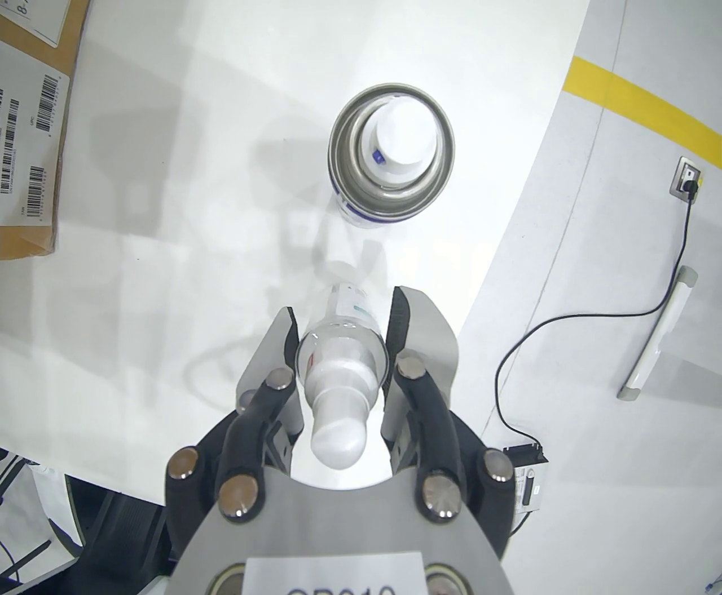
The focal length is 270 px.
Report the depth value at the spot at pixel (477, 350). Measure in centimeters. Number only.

81.2

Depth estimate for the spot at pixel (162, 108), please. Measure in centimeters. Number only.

16.9

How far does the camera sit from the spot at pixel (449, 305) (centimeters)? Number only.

20.6

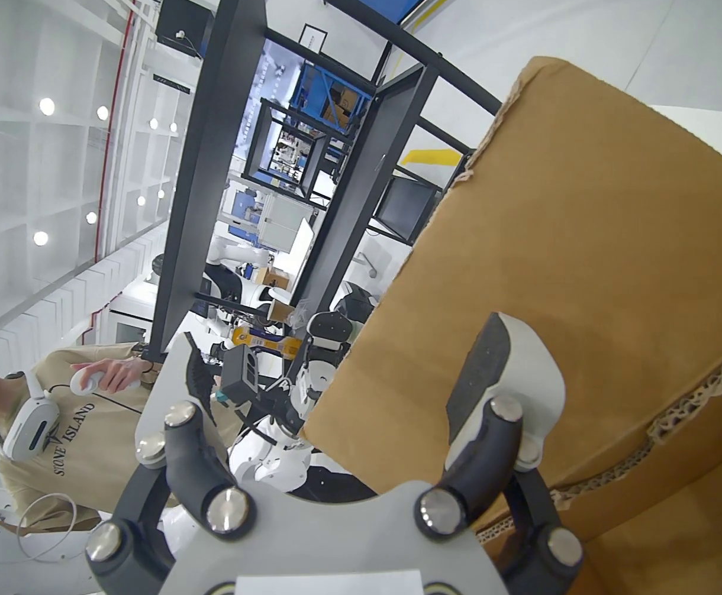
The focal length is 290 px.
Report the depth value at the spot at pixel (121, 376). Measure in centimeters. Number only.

65.8

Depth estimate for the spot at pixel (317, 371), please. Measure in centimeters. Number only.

36.2

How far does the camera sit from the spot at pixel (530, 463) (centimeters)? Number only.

7.6

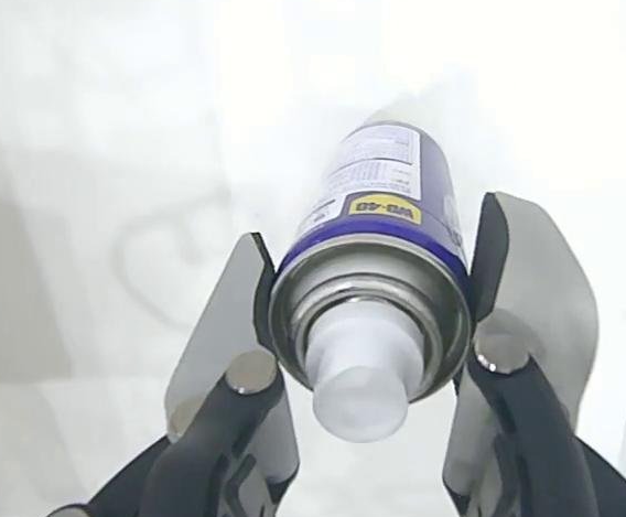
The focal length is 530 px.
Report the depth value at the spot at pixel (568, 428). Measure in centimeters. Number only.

7.6

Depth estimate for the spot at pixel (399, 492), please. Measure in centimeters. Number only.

28.8

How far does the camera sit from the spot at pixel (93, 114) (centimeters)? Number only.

22.1

